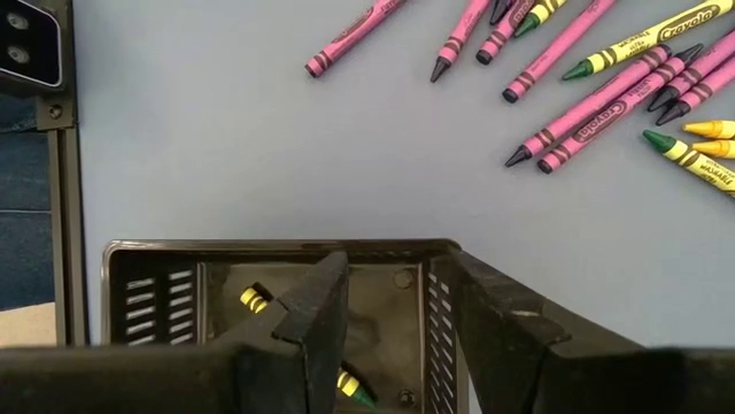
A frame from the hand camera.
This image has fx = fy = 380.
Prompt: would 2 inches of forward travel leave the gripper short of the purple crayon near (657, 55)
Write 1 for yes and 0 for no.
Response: 1

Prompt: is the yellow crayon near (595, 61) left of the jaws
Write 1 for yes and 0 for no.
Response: 0

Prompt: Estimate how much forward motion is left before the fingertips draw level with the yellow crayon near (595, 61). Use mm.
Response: Estimated 98 millimeters.

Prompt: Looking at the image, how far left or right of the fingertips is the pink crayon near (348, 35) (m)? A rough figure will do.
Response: About 0.02 meters to the left, I think.

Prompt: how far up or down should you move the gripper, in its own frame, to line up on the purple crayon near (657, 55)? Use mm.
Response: Go 60 millimeters up.

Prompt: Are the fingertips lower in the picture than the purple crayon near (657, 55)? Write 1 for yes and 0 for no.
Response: 1.

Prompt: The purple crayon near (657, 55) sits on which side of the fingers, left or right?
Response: Looks like right.

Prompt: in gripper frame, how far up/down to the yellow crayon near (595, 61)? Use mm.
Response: Shift 58 millimeters up.

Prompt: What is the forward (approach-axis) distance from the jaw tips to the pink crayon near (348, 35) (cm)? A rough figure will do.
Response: 12 centimeters in the pointing direction.

